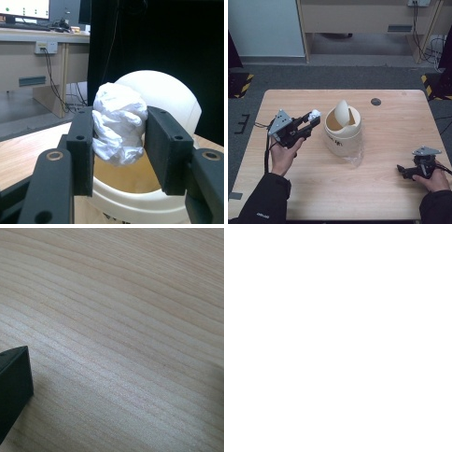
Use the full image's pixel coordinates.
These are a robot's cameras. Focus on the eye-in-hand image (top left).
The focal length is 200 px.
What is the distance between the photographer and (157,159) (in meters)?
0.09

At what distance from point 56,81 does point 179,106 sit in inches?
61.13

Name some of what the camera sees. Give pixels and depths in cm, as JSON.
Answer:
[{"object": "crumpled white paper wad", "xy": [119, 129], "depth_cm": 9.7}]

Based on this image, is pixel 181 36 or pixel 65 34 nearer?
pixel 181 36

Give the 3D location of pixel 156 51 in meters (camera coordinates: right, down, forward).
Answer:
(0.253, -0.353, 1.185)

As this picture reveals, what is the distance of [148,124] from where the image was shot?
0.10m

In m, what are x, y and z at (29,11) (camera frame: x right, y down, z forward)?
(-0.678, -0.823, 1.611)

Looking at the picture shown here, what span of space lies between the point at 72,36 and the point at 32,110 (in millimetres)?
788

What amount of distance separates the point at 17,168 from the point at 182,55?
97.7 centimetres

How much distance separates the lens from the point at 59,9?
93.74 inches

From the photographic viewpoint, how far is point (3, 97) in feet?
6.64

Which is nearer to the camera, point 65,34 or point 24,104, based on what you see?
point 65,34

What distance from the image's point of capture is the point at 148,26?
3.909ft

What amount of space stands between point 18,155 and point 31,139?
0.205 feet

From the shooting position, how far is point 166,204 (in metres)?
0.16

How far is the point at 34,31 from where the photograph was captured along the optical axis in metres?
1.41

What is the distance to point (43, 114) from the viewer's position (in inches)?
71.83

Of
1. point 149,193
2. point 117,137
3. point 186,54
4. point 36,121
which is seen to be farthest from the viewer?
point 36,121
